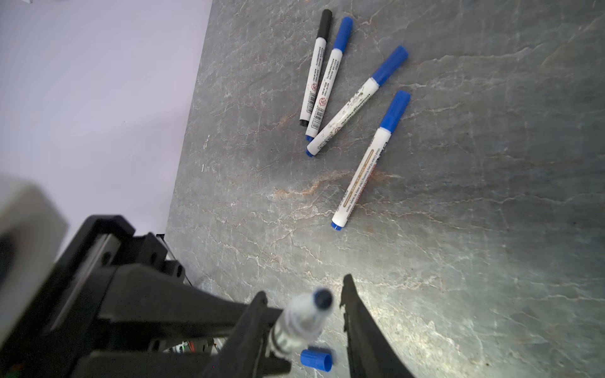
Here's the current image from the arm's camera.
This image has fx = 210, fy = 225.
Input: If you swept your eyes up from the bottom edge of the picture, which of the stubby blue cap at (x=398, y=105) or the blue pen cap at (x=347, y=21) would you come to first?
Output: The stubby blue cap.
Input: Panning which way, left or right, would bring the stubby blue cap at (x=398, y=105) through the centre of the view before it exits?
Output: Right.
